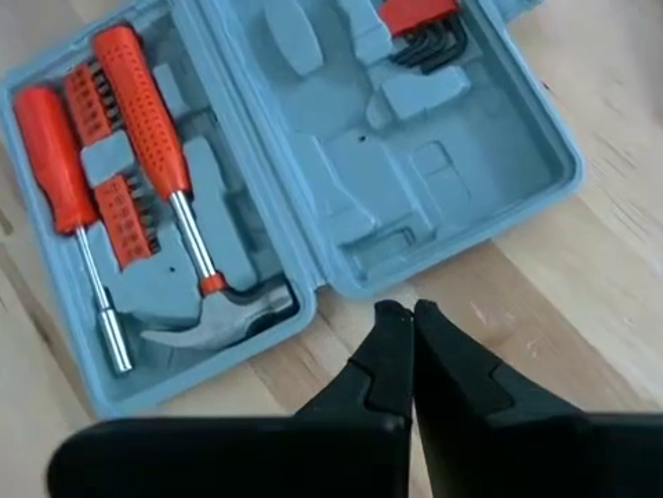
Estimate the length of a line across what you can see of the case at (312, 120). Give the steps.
True size ~ 25.6 cm
Opposite edges: (43, 253), (505, 27)
Size in pixels = sqrt((505 - 43)**2 + (253 - 27)**2) = 514 px
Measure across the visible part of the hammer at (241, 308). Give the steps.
True size ~ 6.3 cm
Opposite edges: (169, 345), (288, 285)
Size in pixels = sqrt((288 - 169)**2 + (345 - 285)**2) = 133 px
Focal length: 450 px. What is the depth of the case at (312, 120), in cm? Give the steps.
Depth = focal length * true size / size in pixels = 450 * 25.6 / 514 = 22.4 cm
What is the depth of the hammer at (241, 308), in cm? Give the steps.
Depth = focal length * true size / size in pixels = 450 * 6.3 / 133 = 21.3 cm
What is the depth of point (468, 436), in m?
0.062
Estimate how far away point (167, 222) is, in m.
0.226
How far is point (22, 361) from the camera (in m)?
0.247
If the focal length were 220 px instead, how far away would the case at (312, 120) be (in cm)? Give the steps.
Depth = focal length * true size / size in pixels = 220 * 25.6 / 514 = 11.0 cm
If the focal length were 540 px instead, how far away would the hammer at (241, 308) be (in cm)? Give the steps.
Depth = focal length * true size / size in pixels = 540 * 6.3 / 133 = 25.6 cm
